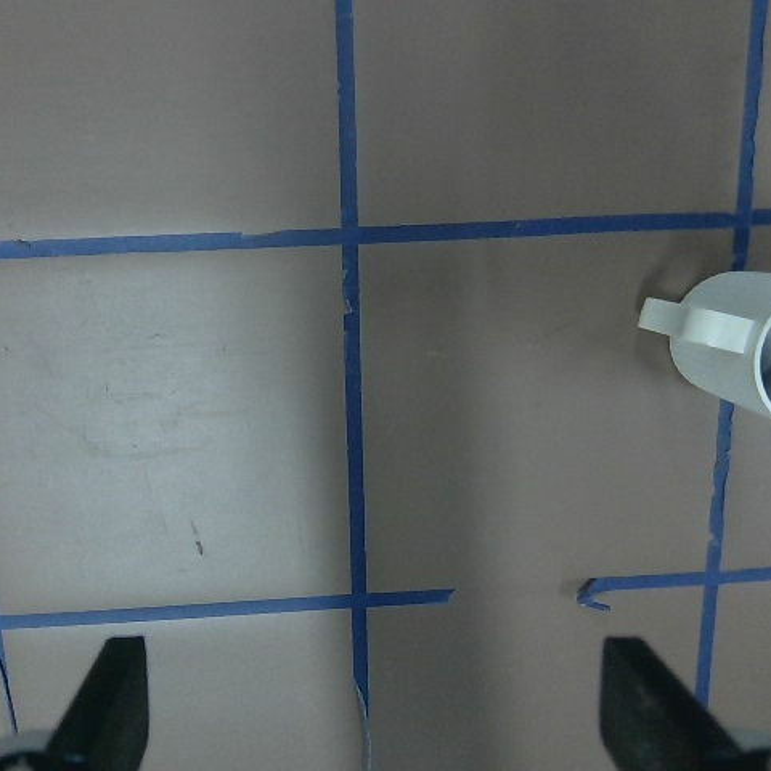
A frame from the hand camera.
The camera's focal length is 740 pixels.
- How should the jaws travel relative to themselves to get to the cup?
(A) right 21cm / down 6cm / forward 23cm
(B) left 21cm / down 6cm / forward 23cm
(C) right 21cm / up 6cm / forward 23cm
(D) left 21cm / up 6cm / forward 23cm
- (C)
